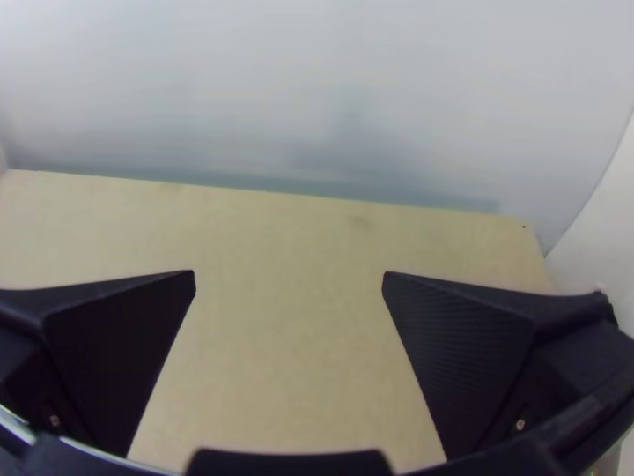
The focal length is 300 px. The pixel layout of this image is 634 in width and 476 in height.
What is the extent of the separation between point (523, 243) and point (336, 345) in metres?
0.340

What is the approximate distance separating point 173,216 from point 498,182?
0.611 m

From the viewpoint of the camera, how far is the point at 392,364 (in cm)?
30.4

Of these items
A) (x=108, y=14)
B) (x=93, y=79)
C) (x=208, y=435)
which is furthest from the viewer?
(x=93, y=79)

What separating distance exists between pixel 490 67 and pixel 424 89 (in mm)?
120

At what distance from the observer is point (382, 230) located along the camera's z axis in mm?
419

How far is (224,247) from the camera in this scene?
38.9 centimetres

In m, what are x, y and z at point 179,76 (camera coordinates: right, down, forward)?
(-0.236, -0.276, 0.428)

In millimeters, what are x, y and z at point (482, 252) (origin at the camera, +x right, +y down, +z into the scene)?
(242, 27, 397)

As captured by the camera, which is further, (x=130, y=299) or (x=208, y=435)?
(x=208, y=435)

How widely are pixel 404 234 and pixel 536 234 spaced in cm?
50.7

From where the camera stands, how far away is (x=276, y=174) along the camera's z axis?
1.921 ft

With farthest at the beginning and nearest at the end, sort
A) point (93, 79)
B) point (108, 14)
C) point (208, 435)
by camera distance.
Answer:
point (93, 79)
point (108, 14)
point (208, 435)

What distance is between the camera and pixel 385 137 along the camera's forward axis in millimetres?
496

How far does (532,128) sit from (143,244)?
68.2 cm

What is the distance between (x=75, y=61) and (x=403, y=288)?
27.34 inches

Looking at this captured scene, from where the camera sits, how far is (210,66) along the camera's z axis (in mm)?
414

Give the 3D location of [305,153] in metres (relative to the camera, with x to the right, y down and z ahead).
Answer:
(-0.019, -0.154, 0.541)

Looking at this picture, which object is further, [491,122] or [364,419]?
[491,122]

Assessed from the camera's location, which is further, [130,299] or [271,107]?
[271,107]

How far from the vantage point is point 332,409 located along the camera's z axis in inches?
10.71

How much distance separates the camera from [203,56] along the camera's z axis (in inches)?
15.77

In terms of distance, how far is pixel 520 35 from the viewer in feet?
1.005
